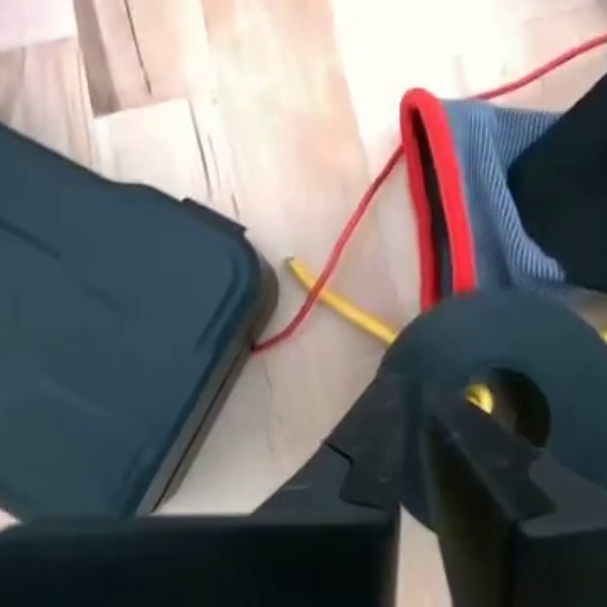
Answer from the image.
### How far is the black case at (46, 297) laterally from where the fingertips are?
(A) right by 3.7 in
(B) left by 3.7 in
B

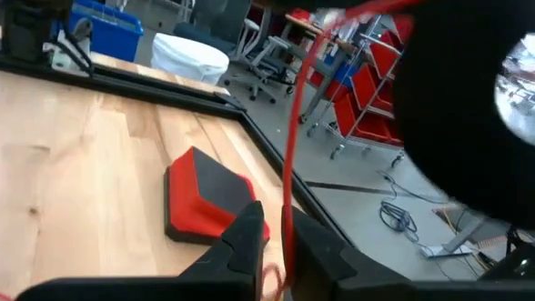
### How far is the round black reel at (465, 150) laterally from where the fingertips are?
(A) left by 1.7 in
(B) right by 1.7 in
B

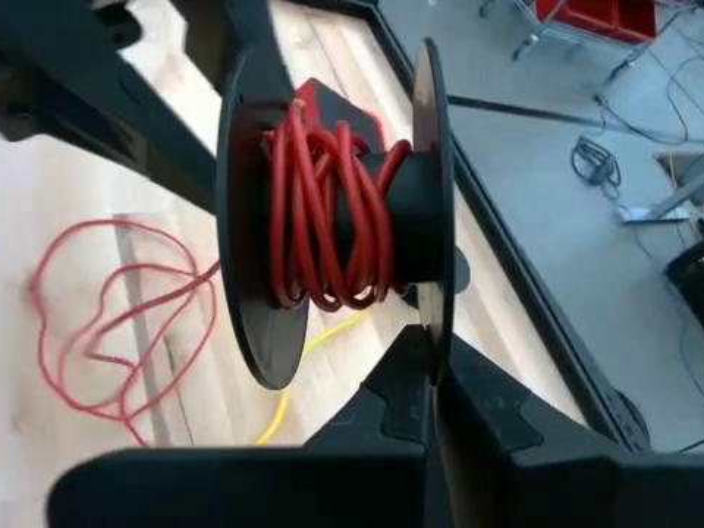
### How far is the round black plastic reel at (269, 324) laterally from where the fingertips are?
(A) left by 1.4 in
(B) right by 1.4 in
A

